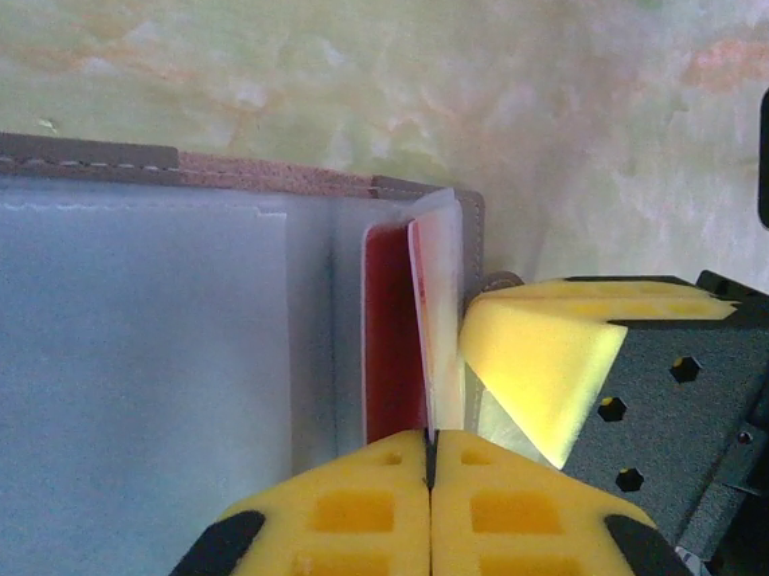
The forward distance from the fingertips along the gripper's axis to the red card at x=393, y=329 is 1in.
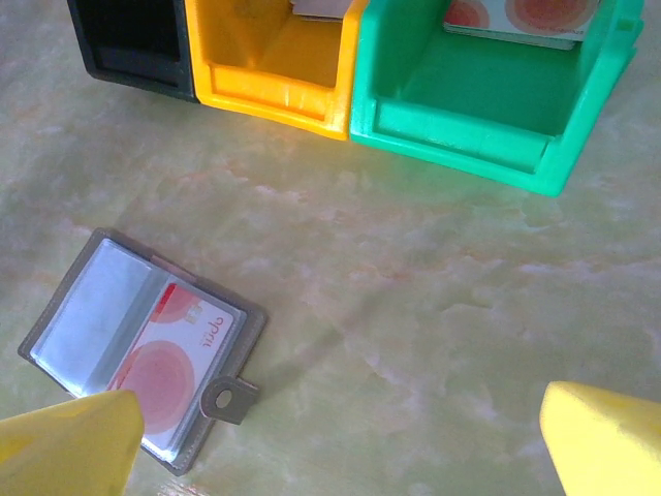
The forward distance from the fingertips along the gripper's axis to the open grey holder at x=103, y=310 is 6in.
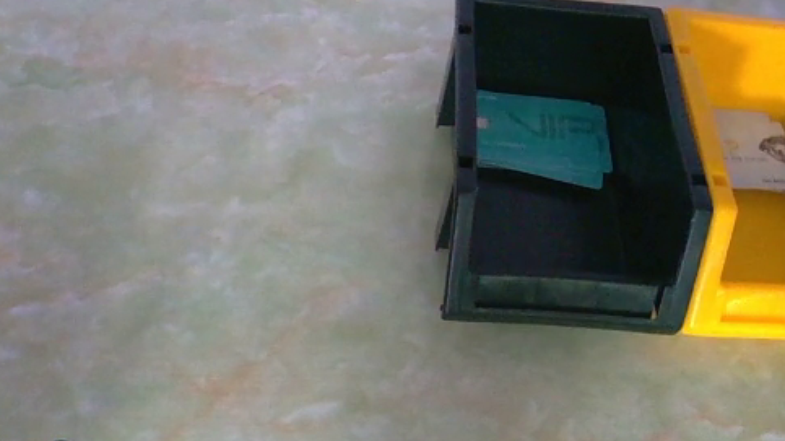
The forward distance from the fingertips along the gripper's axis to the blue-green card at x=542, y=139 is 12in.
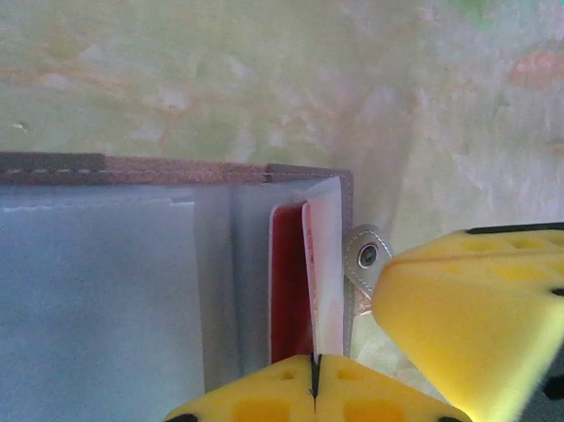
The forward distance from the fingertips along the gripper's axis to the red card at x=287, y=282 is 1in.
